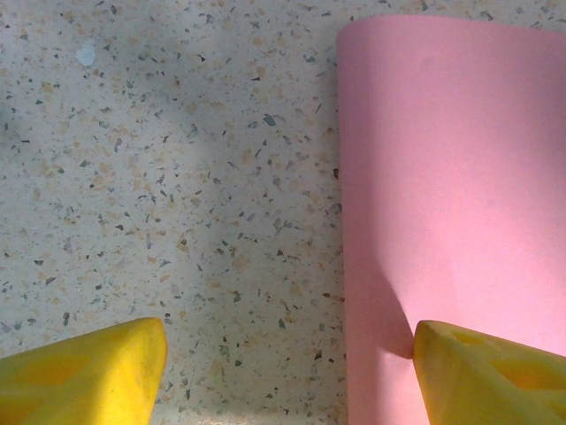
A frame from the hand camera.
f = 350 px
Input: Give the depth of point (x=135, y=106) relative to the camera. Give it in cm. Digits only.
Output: 12.3
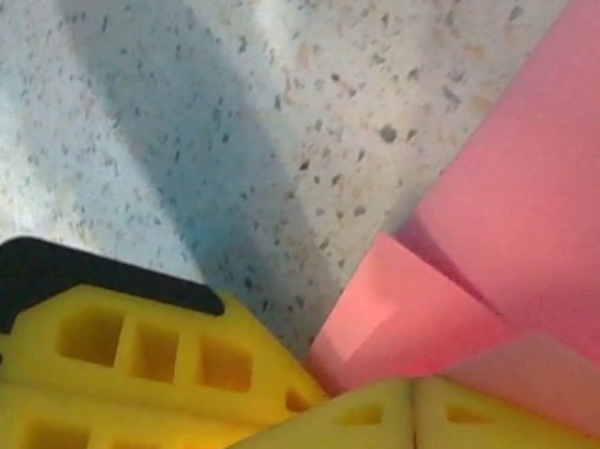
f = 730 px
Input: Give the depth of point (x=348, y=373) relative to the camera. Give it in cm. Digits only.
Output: 14.1
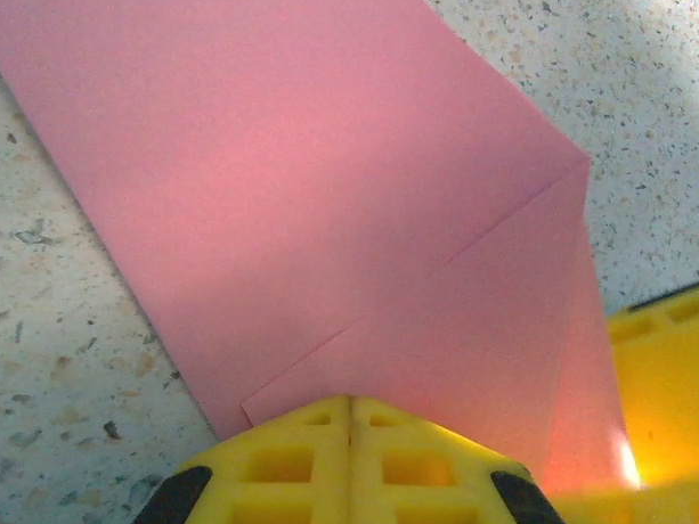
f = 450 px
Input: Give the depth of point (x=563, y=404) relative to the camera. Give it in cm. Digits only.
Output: 11.5
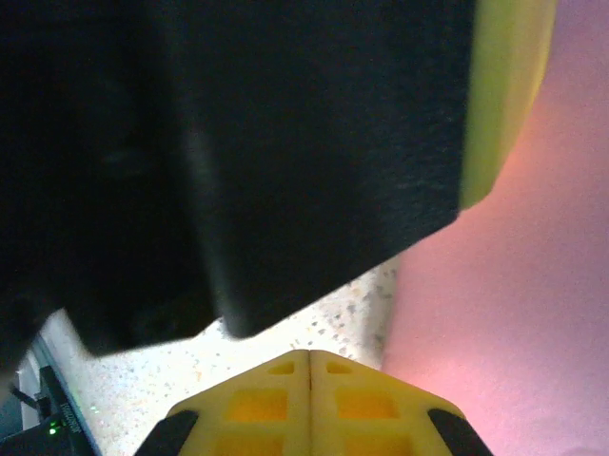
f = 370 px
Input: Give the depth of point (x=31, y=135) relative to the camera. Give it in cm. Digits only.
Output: 3.7
